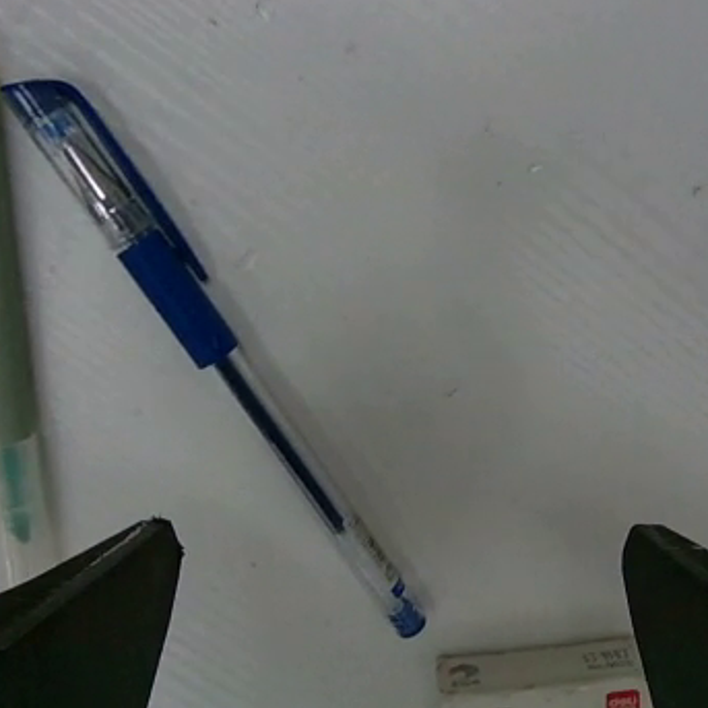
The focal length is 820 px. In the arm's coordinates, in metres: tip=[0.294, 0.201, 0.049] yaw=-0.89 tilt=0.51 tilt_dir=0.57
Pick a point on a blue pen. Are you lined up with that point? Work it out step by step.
Blue pen: pixel (56, 114)
Where the gripper would land: (386, 452)
Offset right in the picture ≈ -0.062 m
Offset up in the picture ≈ 0.074 m
Picture right, in the arm's axes = (cos(yaw), sin(yaw)) = (cos(-0.89), sin(-0.89)) = (0.629, -0.777)
Picture up, in the arm's axes = (-sin(yaw), cos(yaw)) = (0.777, 0.629)
Move = offset right × picture right + offset up × picture up = -0.062 × (0.629, -0.777) + 0.074 × (0.777, 0.629) = (0.019, 0.095) m
Target = tip + move = (0.294, 0.201) + (0.019, 0.095) = (0.313, 0.296) m
Length of the move = √(0.019² + 0.095²) = 0.097 m
Lined up (within 0.02 m)? 0.097 ≥ 0.02, so no
